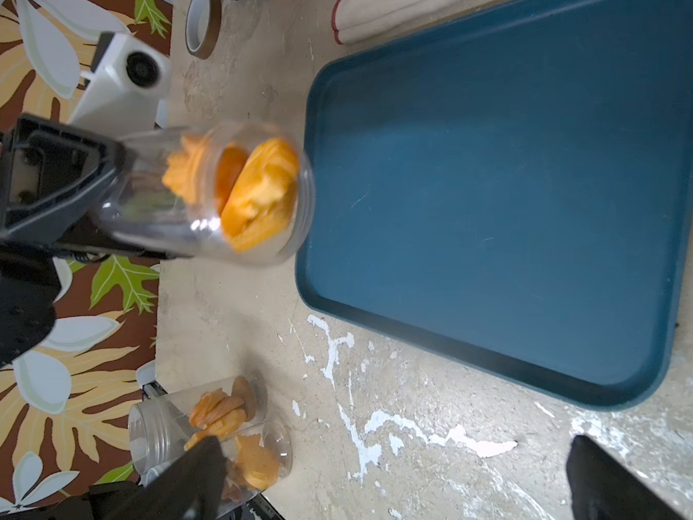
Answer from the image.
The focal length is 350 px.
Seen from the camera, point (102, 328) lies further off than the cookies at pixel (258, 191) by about 55.3 centimeters.
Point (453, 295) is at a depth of 24.5 centimeters.
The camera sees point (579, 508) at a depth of 8.2 centimeters.
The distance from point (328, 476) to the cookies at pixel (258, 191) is 30.3 centimeters.
